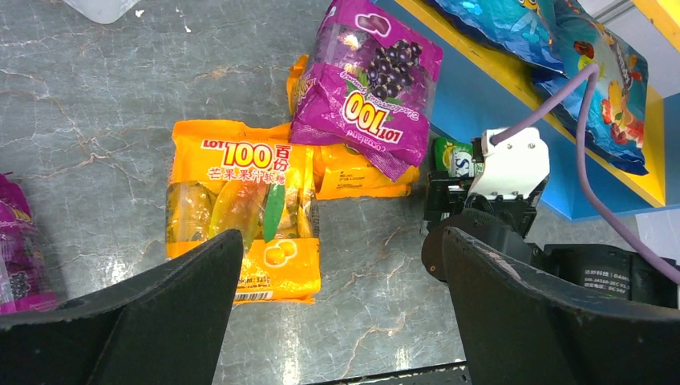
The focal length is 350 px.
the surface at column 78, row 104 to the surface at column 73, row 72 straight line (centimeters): 3.2
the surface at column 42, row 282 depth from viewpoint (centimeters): 25.6
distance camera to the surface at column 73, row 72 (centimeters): 32.4
